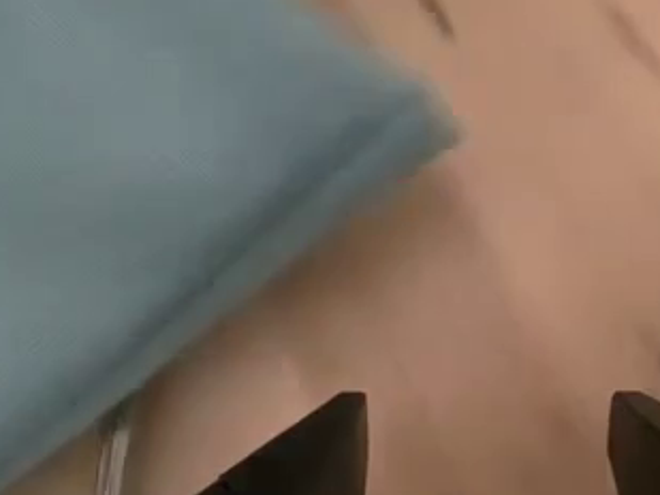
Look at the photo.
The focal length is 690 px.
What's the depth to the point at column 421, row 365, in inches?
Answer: Somewhere near 5 in.
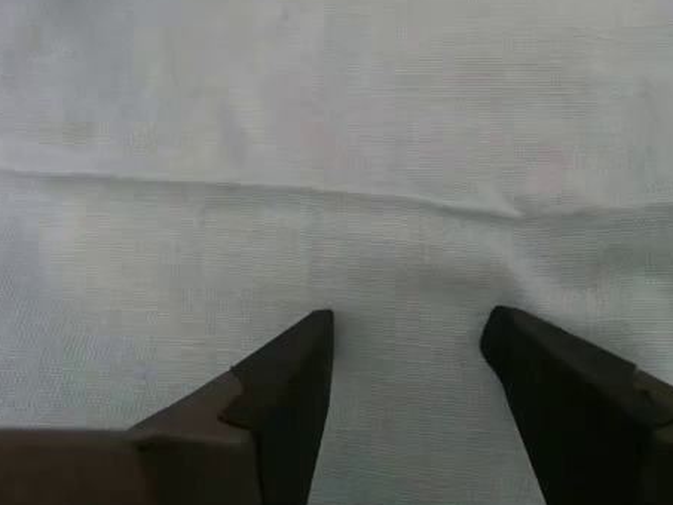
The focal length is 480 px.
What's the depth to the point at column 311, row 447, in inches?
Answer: Somewhere near 3 in.
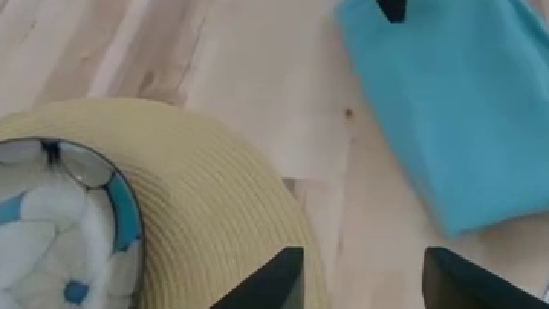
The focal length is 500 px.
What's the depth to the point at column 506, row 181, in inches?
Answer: Somewhere near 11 in.
